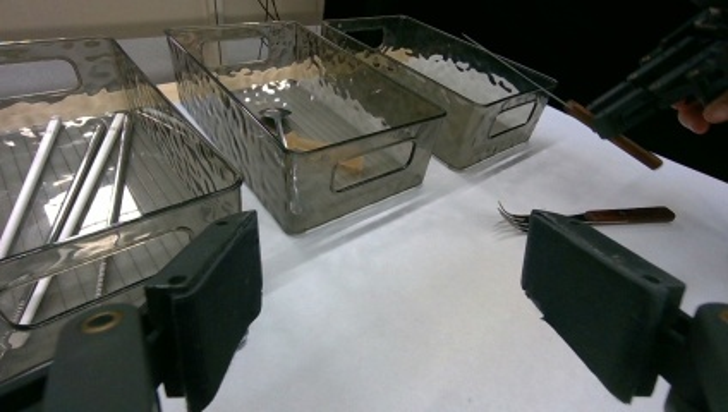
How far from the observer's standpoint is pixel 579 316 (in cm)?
7.9

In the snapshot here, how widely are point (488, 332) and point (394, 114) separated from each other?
21.9 centimetres

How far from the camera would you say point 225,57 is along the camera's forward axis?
432 mm

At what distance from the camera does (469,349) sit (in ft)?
0.774

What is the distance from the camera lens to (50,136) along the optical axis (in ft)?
1.069

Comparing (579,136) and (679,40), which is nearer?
(679,40)

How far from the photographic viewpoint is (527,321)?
25.8cm

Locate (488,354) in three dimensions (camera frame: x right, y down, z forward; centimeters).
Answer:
(7.9, 9.4, 23.5)

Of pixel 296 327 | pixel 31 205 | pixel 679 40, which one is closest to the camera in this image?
pixel 296 327

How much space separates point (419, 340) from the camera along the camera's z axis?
236 mm

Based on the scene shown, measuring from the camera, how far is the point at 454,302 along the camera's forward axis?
26.2 centimetres

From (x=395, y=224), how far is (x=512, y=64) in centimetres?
29.1

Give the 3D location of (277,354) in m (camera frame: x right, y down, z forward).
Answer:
(-0.050, 0.086, 0.216)

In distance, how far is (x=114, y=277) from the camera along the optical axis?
236mm

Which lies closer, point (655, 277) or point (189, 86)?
point (655, 277)

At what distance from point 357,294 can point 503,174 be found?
23.1cm

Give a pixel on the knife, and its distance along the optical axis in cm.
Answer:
(634, 148), 31.5 cm

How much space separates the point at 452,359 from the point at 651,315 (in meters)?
0.182
